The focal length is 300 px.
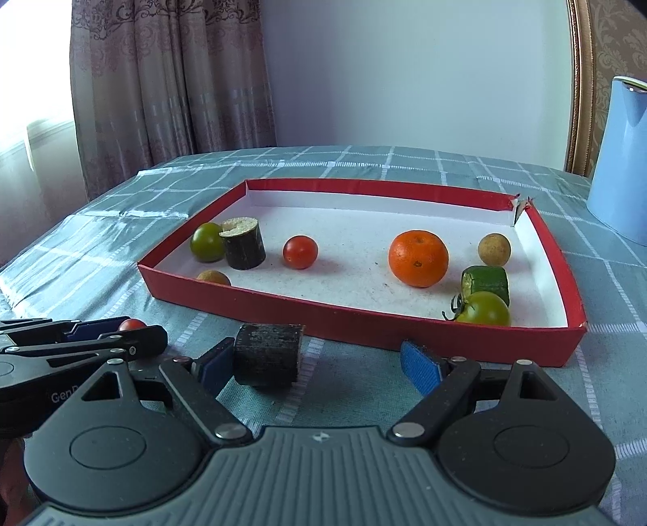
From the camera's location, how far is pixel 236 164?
1.744 feet

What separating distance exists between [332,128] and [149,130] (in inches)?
29.03

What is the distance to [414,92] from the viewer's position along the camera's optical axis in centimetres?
92.7

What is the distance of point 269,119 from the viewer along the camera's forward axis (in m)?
1.288

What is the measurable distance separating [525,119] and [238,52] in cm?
115.7

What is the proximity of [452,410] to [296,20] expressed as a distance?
1.415 metres

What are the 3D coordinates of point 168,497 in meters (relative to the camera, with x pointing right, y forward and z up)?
(-0.025, 0.034, -0.038)

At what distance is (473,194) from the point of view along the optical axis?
0.280 metres

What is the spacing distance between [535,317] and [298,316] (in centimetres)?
16.8

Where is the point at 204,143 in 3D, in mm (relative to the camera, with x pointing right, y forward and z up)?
(-442, 1023, 483)

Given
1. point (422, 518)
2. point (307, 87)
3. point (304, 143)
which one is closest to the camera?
point (422, 518)

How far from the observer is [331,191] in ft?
1.078

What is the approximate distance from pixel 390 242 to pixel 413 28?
101.0cm

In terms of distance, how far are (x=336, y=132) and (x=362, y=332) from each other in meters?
1.190

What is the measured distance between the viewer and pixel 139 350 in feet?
0.512

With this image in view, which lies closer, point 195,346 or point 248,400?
point 248,400

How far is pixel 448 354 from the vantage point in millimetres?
157

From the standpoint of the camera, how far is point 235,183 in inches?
18.00

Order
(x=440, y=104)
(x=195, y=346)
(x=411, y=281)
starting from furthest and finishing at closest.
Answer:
(x=440, y=104)
(x=411, y=281)
(x=195, y=346)

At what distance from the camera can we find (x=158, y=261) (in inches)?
9.24

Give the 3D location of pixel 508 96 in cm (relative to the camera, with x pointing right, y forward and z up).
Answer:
(63.2, 74.3, 58.4)

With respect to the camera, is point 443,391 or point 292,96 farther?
point 292,96

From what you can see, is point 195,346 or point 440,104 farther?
point 440,104
